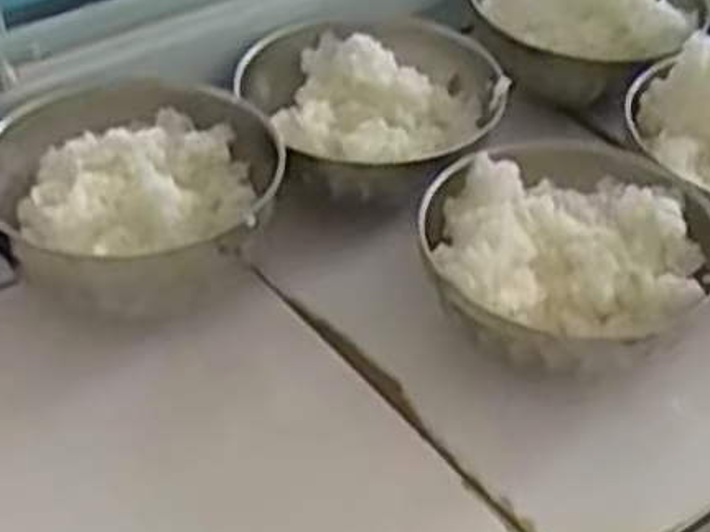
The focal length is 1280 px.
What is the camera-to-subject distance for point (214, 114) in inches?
28.13

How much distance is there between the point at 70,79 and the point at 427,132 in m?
0.202

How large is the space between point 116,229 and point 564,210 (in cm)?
22.7

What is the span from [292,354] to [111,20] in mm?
242

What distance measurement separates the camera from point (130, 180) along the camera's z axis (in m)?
0.661

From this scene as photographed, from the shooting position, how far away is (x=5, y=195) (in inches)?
27.15

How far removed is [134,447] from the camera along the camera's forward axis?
0.627m

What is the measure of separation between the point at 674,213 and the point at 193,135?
0.260 metres

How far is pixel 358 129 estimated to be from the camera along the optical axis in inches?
28.37

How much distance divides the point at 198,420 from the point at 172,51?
0.744 ft

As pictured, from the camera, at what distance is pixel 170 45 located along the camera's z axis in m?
0.739

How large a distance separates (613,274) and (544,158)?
0.083m

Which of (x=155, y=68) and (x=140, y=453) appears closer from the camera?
(x=140, y=453)

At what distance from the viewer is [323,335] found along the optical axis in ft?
2.151

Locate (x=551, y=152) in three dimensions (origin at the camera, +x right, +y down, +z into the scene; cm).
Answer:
(10.5, -6.1, 68.5)

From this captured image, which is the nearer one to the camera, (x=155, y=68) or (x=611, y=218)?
(x=611, y=218)

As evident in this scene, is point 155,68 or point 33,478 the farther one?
point 155,68

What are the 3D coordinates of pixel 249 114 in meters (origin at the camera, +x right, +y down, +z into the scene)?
(-0.058, -0.084, 0.721)

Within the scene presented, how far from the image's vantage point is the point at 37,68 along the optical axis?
0.701m

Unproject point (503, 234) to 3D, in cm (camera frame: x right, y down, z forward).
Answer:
(7.4, -1.6, 63.7)

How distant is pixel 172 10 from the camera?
0.765 meters
